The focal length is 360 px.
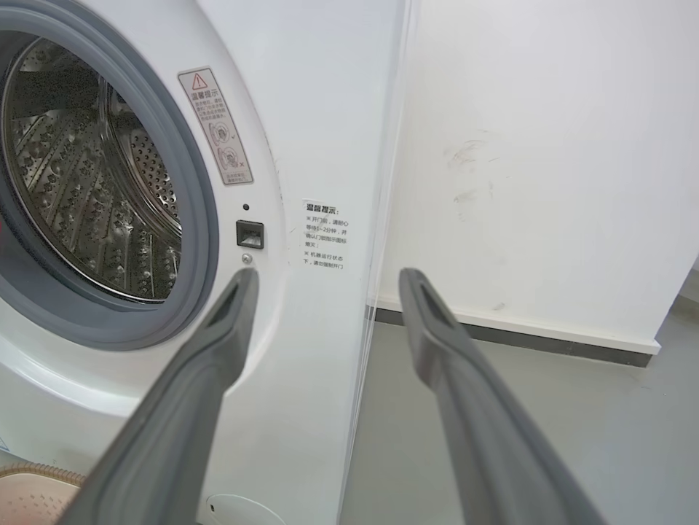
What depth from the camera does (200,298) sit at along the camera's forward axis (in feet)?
1.064

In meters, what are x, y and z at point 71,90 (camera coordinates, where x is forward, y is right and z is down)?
(0.537, -0.452, -0.281)

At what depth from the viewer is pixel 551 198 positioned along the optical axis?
80.0 cm

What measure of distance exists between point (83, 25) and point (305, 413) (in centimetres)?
36.1

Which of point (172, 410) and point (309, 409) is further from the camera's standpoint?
point (309, 409)

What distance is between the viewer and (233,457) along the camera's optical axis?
0.396m

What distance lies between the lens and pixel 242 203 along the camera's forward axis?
0.906ft

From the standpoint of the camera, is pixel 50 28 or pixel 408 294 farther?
pixel 50 28

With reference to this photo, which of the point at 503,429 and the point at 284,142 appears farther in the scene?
the point at 284,142

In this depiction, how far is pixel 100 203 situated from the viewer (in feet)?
2.050

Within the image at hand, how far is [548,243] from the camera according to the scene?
84.1 cm

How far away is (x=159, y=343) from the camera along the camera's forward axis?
1.205 feet

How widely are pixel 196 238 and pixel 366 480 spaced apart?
0.532 metres

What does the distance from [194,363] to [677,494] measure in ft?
2.984

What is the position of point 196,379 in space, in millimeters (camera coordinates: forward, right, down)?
(71, -31, 24)

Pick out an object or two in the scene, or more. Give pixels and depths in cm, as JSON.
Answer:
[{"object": "dark baseboard", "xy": [558, 347], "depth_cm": 93.9}]

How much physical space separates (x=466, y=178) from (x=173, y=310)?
690mm

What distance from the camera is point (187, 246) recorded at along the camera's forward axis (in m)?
0.295
